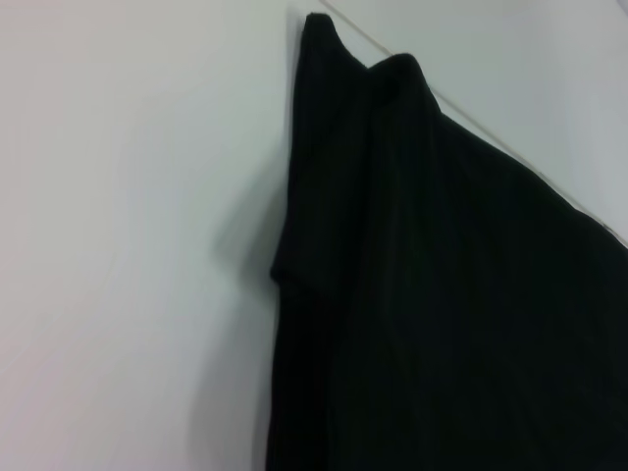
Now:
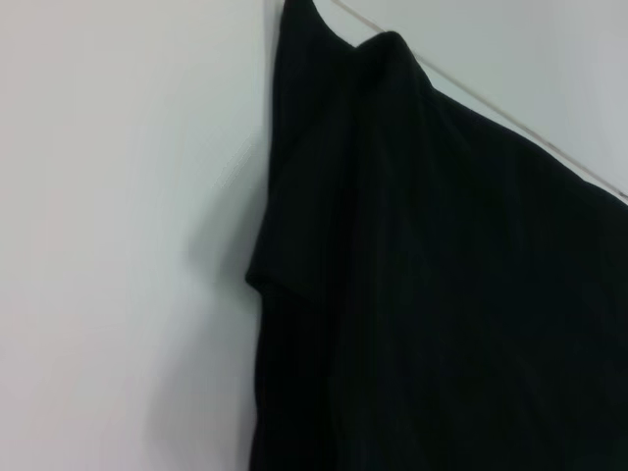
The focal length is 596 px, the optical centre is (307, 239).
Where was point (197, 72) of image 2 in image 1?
[226, 79]
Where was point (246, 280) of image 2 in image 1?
[271, 275]
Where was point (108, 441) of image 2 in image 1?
[139, 421]
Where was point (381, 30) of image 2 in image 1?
[391, 54]
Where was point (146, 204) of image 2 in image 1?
[178, 200]
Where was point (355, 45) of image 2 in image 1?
[368, 66]
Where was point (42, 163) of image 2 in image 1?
[86, 153]
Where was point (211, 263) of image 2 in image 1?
[235, 260]
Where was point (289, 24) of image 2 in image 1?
[310, 42]
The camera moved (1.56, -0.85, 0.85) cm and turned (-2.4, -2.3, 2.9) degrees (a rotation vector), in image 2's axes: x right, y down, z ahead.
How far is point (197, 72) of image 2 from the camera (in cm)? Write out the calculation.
Same point in image 1: (226, 79)
Lens distortion: small
Without the rotation = (226, 79) rotated by (2.4, 2.3, -2.9) degrees = (241, 57)
Shift in x = 241 - 197 = 44 px
Pixels from centre = 241 - 307 = -66 px
Depth = (focal length * move right - pixels from centre * move ahead) / shift = (596 * 1.56 - (-66) * 0.85) / 44 = (929.76 - (-56.1)) / 44 = 985.86 / 44 = 22.4 cm
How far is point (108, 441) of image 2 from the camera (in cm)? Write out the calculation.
Same point in image 1: (139, 421)
Lens distortion: small
Without the rotation = (139, 421) rotated by (2.4, 2.3, -2.9) degrees = (175, 400)
Shift in x = 175 - 108 = 67 px
Pixels from centre = 175 - 307 = -132 px
Depth = (focal length * move right - pixels from centre * move ahead) / shift = (596 * 1.56 - (-132) * 0.85) / 67 = (929.76 - (-112.2)) / 67 = 1041.96 / 67 = 15.6 cm
